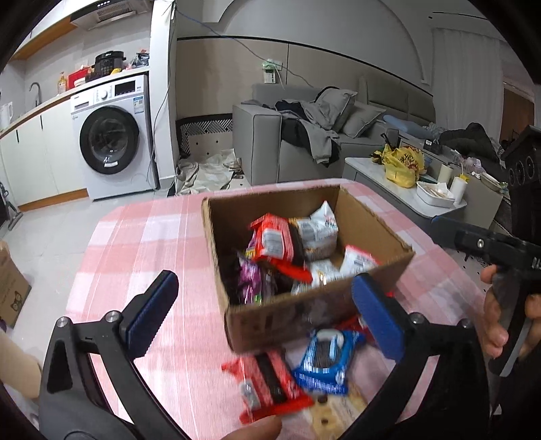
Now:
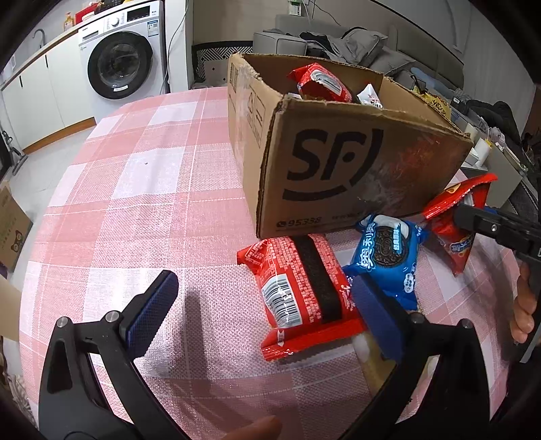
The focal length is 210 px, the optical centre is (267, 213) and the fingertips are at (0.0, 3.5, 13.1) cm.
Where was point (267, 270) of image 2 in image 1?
[240, 375]
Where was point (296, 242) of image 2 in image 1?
[257, 359]
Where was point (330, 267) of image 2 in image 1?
[281, 373]
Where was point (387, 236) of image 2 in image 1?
[325, 347]
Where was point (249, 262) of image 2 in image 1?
[229, 370]
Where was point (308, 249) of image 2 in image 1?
[265, 363]
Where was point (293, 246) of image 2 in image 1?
[255, 363]
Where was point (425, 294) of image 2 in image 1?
[356, 381]
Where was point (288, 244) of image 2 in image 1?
[252, 361]
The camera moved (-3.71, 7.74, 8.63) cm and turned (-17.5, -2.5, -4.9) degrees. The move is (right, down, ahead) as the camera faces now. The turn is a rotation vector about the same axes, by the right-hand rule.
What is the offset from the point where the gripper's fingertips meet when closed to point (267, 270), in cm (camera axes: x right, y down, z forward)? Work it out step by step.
In image 1: (240, 375)
Lens distortion: too large to triangulate
Depth by eye ≈ 13.8 cm
Right of the camera = (x - centre x) * depth / focal length = (267 - 267) * 13.8 / 210 = 0.0 cm
Down from the camera = (y - centre y) * depth / focal length = (270 - 213) * 13.8 / 210 = 3.7 cm
From the fingertips = (right, down, depth) - fingertips = (0.0, 3.7, 13.8) - (0.0, 3.5, 13.1) = (0.0, 0.2, 0.7) cm
Between the fingers? maybe
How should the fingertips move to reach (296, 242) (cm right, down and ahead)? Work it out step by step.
In image 1: (257, 359)
Lens distortion: too large to triangulate
Depth by eye ≈ 15.1 cm
Right of the camera = (x - centre x) * depth / focal length = (296 - 267) * 15.1 / 210 = 2.1 cm
Down from the camera = (y - centre y) * depth / focal length = (242 - 213) * 15.1 / 210 = 2.1 cm
From the fingertips = (right, down, depth) - fingertips = (2.1, 2.1, 15.1) - (0.0, 3.5, 13.1) = (2.1, -1.4, 2.0) cm
Between the fingers? no
